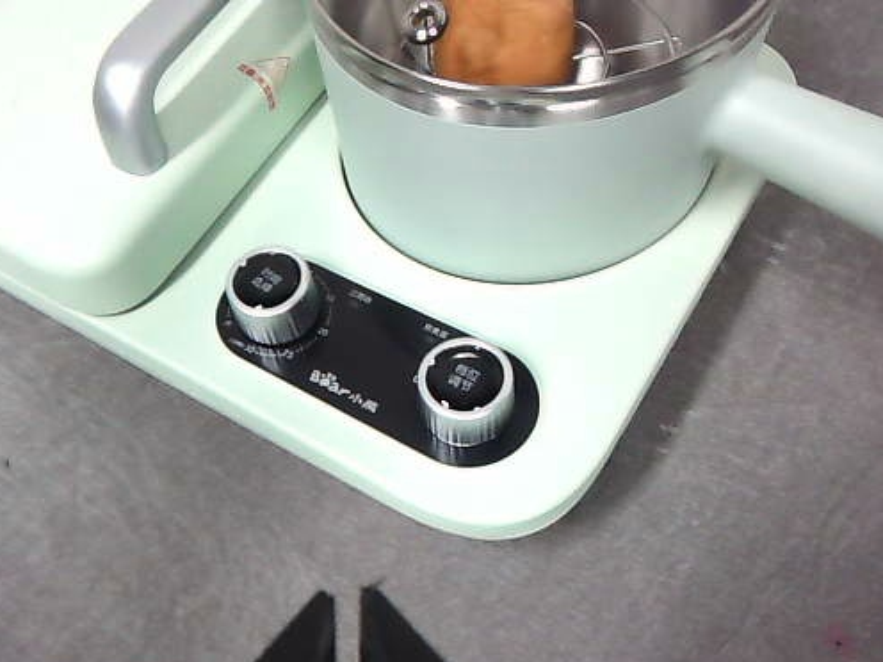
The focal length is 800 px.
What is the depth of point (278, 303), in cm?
29.8
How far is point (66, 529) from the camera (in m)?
0.355
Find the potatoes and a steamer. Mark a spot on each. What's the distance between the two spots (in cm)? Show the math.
Potatoes: at (504, 38), depth ≈ 26.6 cm
Steamer: at (527, 177), depth ≈ 25.9 cm
Difference across the image ≈ 4.8 cm
Depth difference = 26.6 − 25.9 = 0.7 cm
Distance = √(difference across the image² + depth difference²) = √(4.8² + 0.7²) = 4.9 cm
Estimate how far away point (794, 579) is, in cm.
30.0
